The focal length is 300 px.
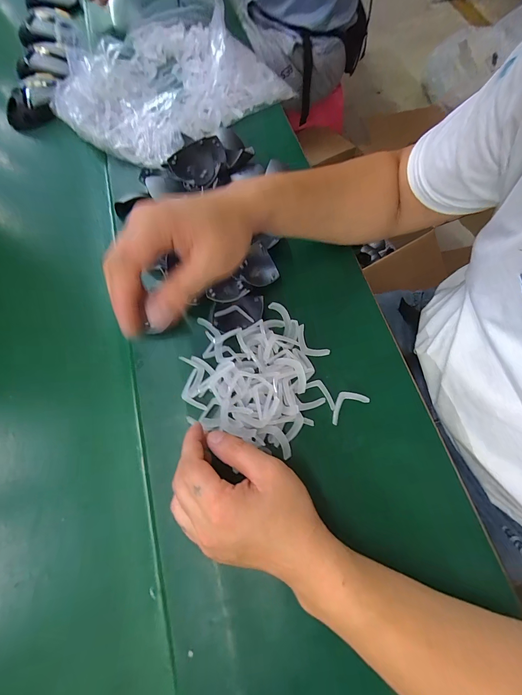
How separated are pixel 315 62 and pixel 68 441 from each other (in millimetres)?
1120

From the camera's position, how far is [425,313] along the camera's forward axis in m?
0.422

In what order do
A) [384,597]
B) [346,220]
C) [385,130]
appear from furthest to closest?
[385,130]
[346,220]
[384,597]

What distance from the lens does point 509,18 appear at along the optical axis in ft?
3.378

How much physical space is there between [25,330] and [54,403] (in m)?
0.186

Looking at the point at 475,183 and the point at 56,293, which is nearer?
the point at 475,183

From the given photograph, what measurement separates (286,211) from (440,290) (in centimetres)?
28.7

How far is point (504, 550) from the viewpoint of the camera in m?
0.394

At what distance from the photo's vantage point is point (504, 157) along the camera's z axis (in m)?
0.224

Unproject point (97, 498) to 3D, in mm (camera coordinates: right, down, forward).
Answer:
(-390, 357, 777)

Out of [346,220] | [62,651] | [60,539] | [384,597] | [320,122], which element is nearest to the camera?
[384,597]

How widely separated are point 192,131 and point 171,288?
35.9 centimetres

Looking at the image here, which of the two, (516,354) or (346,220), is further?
(346,220)

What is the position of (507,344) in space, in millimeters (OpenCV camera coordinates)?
(238, -5, 284)

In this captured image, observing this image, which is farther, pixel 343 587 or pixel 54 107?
pixel 54 107

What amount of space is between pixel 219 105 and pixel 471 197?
1.350 feet

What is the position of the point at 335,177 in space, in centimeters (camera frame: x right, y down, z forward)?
(8.0, -18.1, 30.7)

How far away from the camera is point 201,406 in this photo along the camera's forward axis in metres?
0.340

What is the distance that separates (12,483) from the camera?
0.705m

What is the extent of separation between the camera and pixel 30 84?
1.597 ft

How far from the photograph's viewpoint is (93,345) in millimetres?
786

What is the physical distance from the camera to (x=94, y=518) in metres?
0.758

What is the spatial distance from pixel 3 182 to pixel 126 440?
2.513 ft
